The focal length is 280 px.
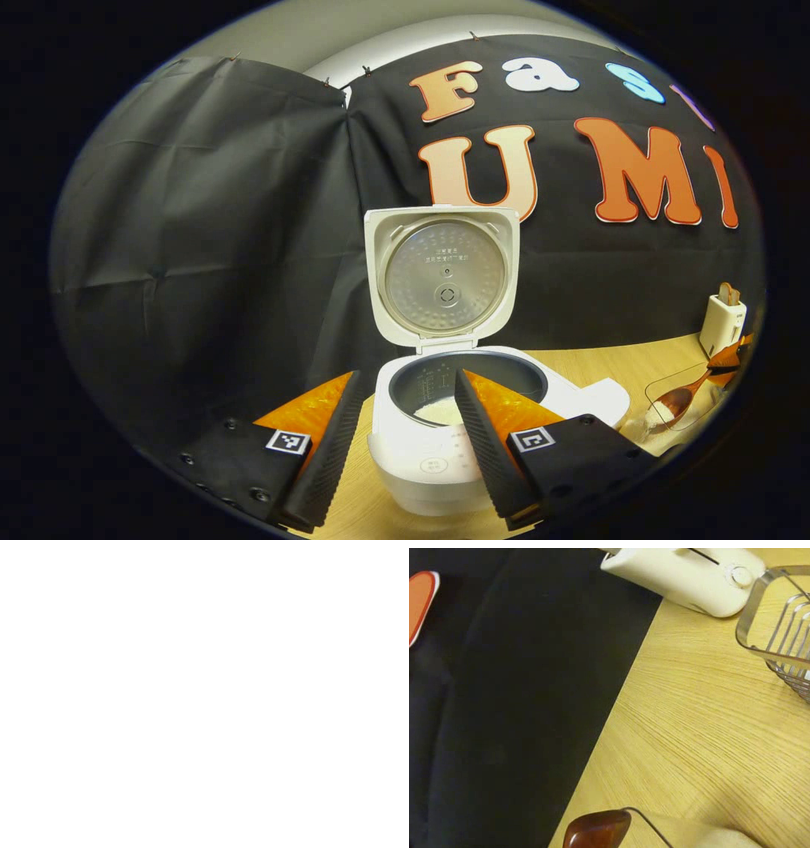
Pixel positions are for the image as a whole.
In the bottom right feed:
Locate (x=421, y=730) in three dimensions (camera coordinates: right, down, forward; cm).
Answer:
(-30.6, 4.0, 35.6)

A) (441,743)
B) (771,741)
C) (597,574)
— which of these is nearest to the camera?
(771,741)

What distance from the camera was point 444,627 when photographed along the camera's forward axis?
339 mm

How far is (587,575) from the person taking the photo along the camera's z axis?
42.6 cm

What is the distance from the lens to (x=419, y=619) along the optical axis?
1.024 feet

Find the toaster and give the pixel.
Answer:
(680, 562)

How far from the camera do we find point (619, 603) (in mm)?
469

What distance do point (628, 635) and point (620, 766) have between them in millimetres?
276

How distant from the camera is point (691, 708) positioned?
34.1 centimetres

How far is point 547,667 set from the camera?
0.437 metres

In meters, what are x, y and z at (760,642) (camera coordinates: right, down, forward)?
(0.170, -0.083, 0.266)

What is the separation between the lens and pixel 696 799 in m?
0.266

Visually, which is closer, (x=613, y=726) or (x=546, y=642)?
(x=546, y=642)

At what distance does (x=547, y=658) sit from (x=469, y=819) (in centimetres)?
39.4

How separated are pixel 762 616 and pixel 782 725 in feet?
0.500

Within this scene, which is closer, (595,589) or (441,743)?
(441,743)

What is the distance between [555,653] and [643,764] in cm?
24.8

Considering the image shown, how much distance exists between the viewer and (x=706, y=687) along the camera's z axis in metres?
0.331
